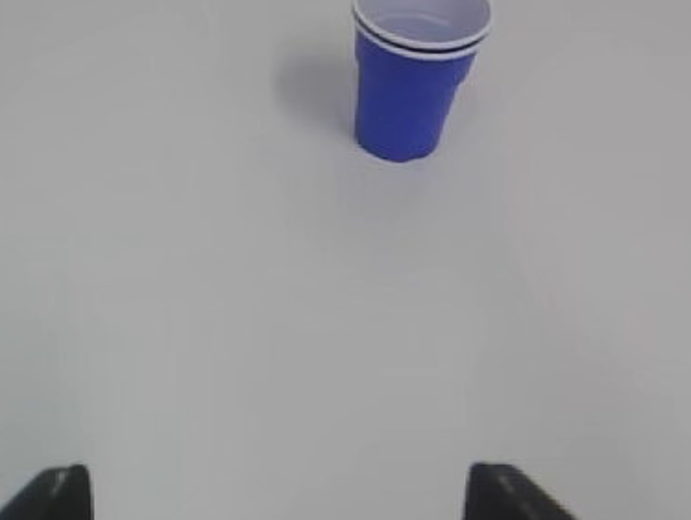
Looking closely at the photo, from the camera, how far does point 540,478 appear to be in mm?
403

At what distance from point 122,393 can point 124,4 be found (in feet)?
1.01

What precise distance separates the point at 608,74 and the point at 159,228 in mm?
316

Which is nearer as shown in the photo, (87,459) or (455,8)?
(87,459)

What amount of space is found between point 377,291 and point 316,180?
8.5cm

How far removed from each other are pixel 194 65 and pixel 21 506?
497 mm

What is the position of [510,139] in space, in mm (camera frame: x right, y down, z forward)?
(98, -71, 558)

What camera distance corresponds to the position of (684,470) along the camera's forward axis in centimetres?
41.5

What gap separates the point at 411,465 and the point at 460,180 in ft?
0.63

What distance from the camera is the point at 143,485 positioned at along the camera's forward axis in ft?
1.23

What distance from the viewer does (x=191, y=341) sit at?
0.43 meters

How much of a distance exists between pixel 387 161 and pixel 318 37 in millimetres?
123

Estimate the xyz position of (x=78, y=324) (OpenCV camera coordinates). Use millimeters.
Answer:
(-128, 31, 426)

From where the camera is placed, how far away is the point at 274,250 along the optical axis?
47.4 centimetres

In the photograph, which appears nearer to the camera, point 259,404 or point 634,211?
point 259,404

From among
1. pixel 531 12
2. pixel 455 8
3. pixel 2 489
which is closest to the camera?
pixel 2 489

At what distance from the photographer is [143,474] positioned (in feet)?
1.24

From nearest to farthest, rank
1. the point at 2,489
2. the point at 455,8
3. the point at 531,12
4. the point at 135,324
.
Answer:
the point at 2,489 → the point at 135,324 → the point at 455,8 → the point at 531,12

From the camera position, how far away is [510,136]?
0.56 metres

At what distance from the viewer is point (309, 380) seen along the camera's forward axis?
16.62 inches

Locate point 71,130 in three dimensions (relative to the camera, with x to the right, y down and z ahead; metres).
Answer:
(-0.159, -0.075, 0.518)

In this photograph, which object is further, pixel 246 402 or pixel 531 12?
pixel 531 12

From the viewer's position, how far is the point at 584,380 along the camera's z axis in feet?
1.45
